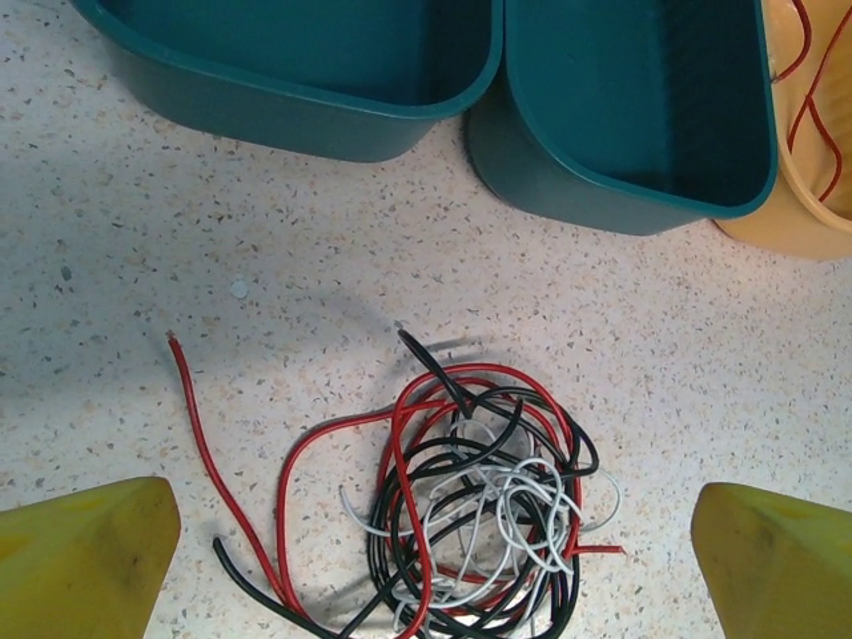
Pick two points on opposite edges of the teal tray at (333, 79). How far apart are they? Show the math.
Actual size ≈ 14.3 cm
Edges: (123, 81), (490, 81)
Apparent size = 490 − 123 = 367 px
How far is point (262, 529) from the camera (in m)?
0.207
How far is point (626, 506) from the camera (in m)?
0.272
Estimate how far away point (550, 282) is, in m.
0.281
